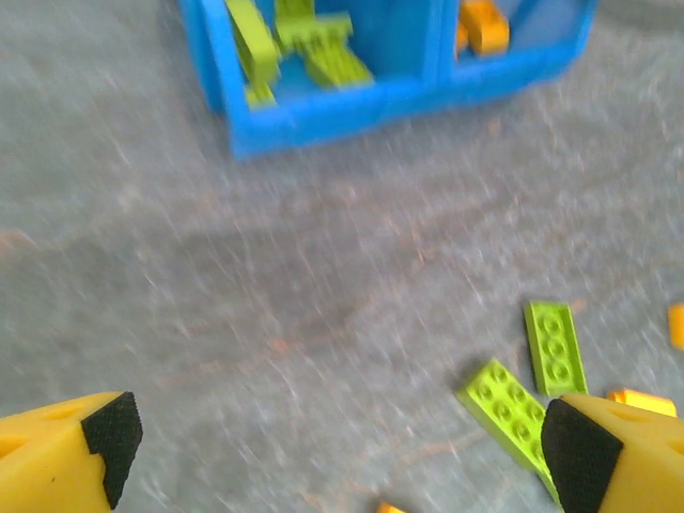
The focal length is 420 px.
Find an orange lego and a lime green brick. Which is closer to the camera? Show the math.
Orange lego: at (485, 24), depth ≈ 38.7 cm
Lime green brick: at (295, 32), depth ≈ 32.6 cm
Depths: 32.6 < 38.7
Answer: lime green brick
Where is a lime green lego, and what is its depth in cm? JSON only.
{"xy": [557, 360], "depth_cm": 29.4}
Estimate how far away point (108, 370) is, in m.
0.243
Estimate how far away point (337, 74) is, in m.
0.331
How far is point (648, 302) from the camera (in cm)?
33.7
